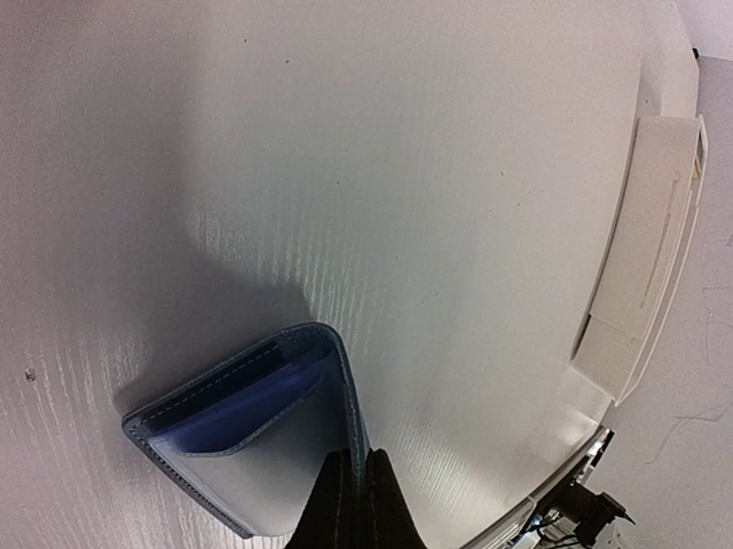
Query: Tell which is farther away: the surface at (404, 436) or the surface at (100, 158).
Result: The surface at (404, 436)
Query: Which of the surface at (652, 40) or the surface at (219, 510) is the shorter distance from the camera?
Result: The surface at (219, 510)
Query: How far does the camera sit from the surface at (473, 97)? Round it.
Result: Roughly 15 cm
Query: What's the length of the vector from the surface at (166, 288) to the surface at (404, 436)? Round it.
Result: Roughly 15 cm
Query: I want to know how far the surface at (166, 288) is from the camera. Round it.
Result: Roughly 10 cm
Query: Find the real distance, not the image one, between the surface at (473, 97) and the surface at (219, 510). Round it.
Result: Roughly 20 cm
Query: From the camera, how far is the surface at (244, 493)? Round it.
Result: Roughly 12 cm
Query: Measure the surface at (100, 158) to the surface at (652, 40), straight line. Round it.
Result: Roughly 44 cm
